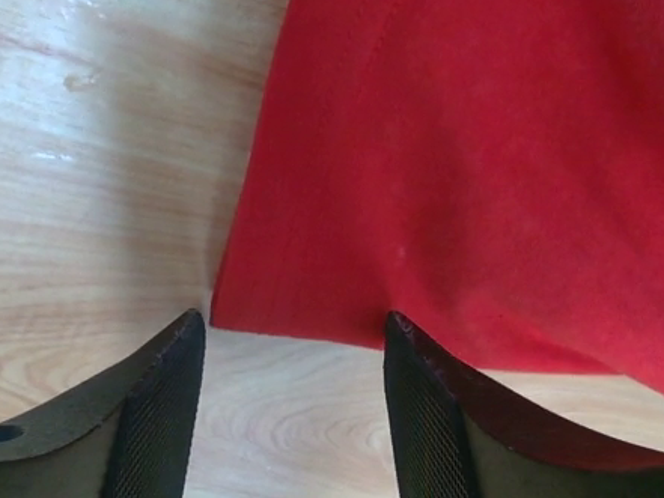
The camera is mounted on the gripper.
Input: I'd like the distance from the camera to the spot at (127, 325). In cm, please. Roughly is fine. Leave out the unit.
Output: 15
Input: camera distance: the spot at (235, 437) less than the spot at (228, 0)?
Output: no
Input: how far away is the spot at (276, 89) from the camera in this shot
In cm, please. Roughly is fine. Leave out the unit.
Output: 12
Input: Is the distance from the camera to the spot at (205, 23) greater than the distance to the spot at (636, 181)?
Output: no
